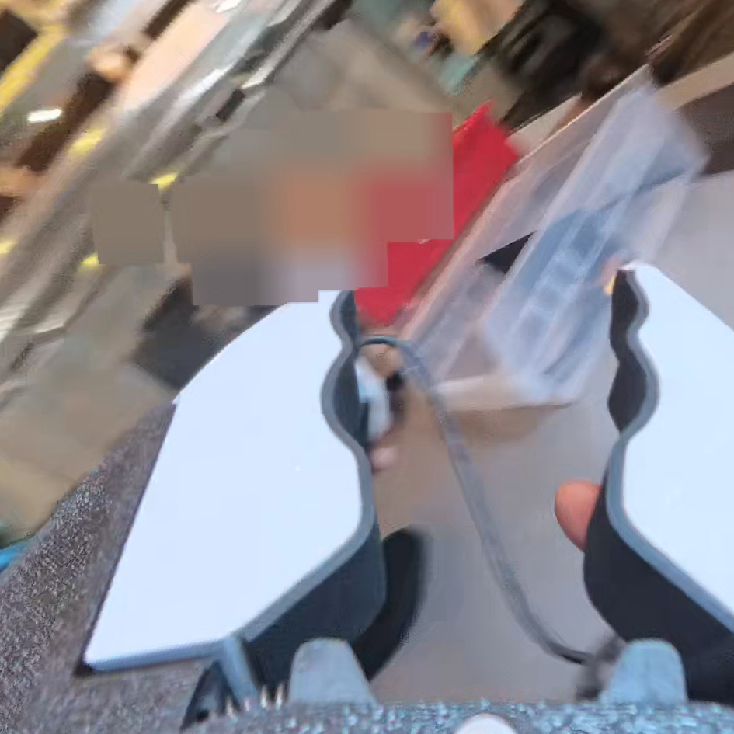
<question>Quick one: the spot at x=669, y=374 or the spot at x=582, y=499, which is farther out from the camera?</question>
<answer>the spot at x=582, y=499</answer>
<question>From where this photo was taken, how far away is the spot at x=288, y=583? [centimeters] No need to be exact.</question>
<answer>7 cm</answer>
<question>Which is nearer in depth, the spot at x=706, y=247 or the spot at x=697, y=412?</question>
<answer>the spot at x=697, y=412</answer>
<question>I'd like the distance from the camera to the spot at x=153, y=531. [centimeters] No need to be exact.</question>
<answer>8 cm</answer>
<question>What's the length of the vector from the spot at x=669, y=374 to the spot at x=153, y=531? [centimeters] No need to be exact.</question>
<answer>7 cm</answer>
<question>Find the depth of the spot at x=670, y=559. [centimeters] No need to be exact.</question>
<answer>7 cm</answer>
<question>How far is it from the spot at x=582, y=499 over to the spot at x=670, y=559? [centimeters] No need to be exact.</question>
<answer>11 cm</answer>
